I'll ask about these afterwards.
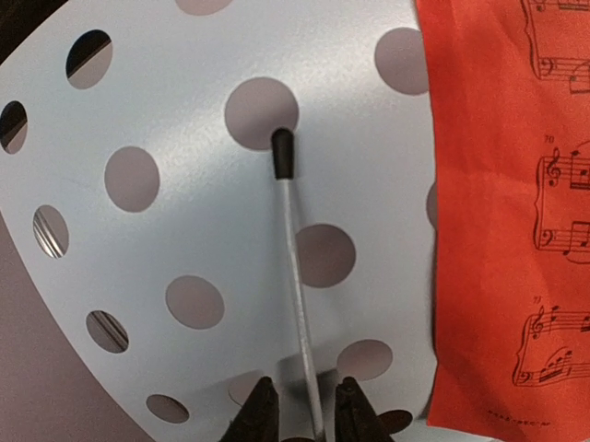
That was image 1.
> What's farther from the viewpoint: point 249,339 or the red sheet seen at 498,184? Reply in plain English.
The more distant is point 249,339.
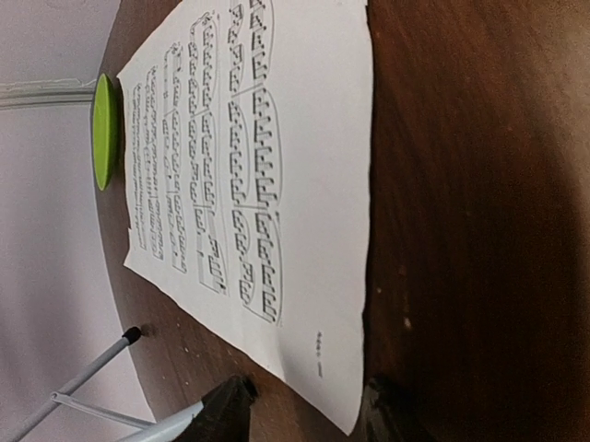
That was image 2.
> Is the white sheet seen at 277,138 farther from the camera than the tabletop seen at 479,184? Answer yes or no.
yes
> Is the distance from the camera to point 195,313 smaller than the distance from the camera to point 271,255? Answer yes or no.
no
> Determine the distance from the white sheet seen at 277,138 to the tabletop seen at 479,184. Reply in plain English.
Approximately 0.073 metres.
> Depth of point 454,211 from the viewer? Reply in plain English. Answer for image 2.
Roughly 0.069 metres from the viewpoint.
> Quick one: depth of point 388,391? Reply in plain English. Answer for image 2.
Depth: 0.077 metres.
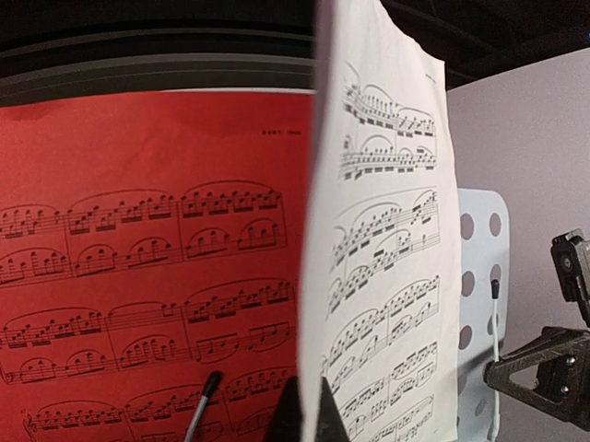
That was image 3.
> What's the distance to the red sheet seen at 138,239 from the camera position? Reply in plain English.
Estimated at 0.120 metres.
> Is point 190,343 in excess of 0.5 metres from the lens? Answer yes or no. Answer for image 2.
no
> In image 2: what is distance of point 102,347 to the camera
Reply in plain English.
Point 102,347 sits about 0.530 metres away.
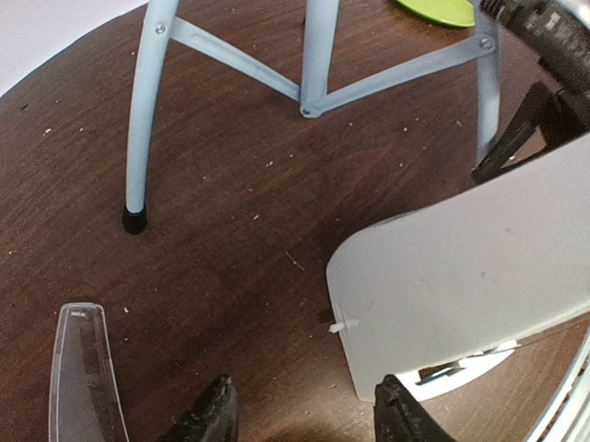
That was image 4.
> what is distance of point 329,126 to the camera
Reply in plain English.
About 0.265 metres from the camera.
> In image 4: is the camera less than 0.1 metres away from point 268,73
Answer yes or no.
no
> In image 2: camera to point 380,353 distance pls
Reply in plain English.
Roughly 0.091 metres.
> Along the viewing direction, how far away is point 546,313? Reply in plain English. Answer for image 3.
Looks like 0.527 metres.
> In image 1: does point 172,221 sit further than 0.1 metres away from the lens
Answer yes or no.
no
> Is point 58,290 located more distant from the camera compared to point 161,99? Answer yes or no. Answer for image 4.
no
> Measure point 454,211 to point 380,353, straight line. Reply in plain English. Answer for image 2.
Roughly 0.050 metres in a straight line.
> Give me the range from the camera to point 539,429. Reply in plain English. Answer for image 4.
The depth is 0.173 metres.
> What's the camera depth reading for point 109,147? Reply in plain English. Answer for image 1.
The depth is 0.080 metres.
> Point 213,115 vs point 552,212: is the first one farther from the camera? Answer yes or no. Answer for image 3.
no
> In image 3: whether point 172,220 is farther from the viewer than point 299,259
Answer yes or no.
no
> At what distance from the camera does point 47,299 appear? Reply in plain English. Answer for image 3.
0.100 metres or so.
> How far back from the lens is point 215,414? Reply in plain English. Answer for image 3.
I'd estimate 0.133 metres.
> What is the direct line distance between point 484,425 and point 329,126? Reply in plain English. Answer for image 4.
Estimated: 0.282 metres.
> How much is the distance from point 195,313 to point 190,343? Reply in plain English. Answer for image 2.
About 0.044 metres, straight-line.
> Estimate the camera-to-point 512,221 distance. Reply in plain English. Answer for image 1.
0.076 metres from the camera.
